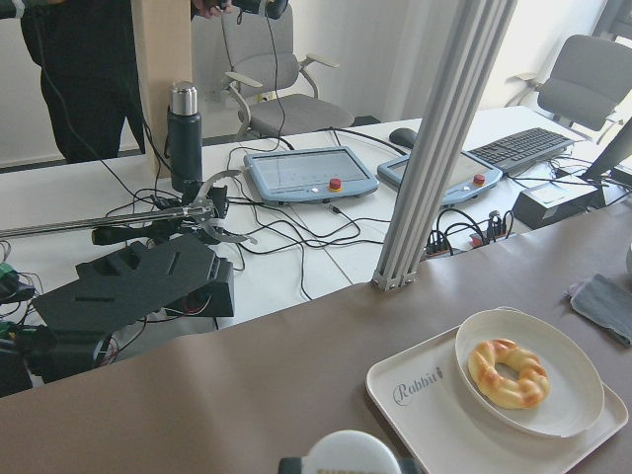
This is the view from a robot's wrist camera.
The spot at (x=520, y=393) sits 588 mm from the camera.
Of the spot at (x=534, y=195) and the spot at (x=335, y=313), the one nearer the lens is the spot at (x=335, y=313).
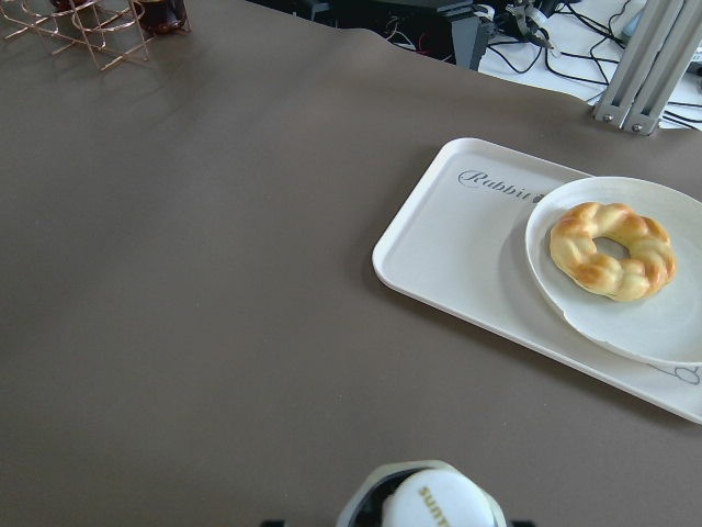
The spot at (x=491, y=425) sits 370 mm from the camera.
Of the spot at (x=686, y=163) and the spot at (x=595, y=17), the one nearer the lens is the spot at (x=686, y=163).
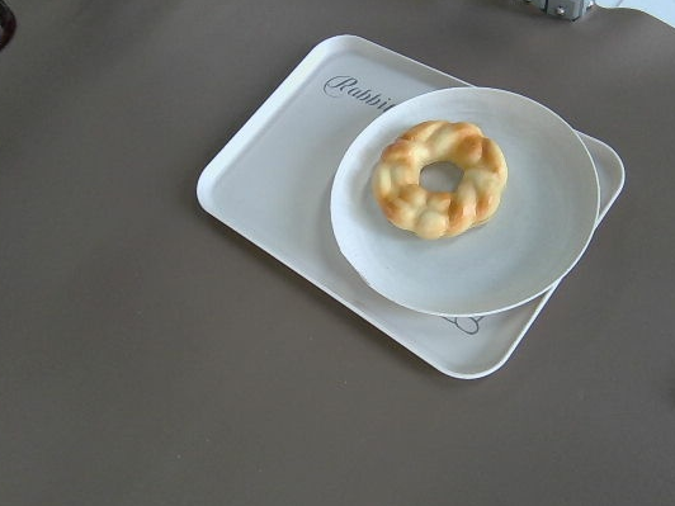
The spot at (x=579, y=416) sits 384 mm from the camera.
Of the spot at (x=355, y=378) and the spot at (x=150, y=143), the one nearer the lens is the spot at (x=355, y=378).
